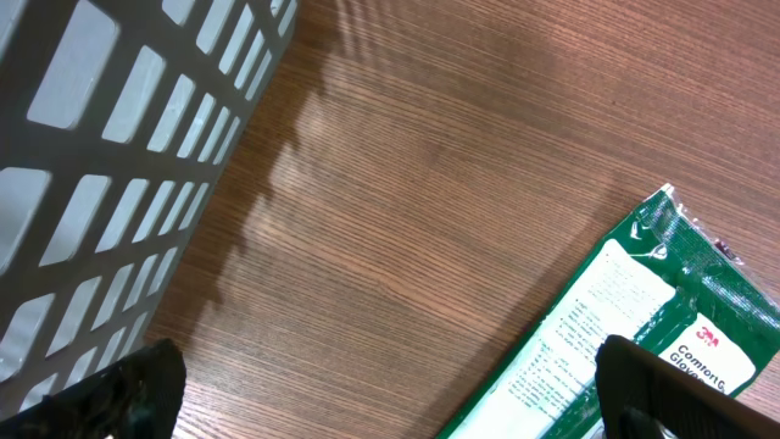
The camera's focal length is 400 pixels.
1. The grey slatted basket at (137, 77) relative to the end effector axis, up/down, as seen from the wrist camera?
The up/down move of the end effector in its own frame that lines it up with the grey slatted basket is 6.1 cm up.
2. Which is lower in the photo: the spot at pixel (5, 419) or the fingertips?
The spot at pixel (5, 419) is lower in the photo.
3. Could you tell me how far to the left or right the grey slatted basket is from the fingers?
The sideways correction needed to align the end effector with the grey slatted basket is 6.6 cm to the left.
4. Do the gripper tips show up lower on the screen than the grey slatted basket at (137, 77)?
Yes.
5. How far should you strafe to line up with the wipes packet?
The left-right offset of the wipes packet with respect to the end effector is 17.0 cm to the right.
